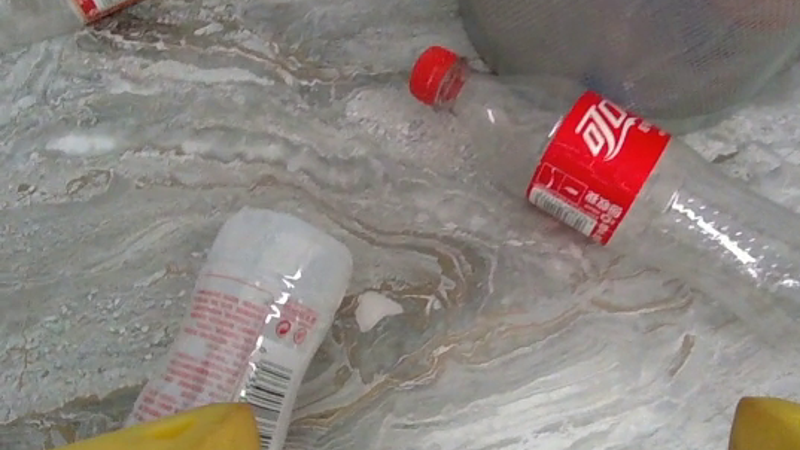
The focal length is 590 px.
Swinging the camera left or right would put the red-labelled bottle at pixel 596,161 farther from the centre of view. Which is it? left
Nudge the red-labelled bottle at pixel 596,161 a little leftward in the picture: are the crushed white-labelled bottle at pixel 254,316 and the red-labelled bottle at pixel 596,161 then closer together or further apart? closer together
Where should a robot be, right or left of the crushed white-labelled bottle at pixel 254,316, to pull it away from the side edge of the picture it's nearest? right
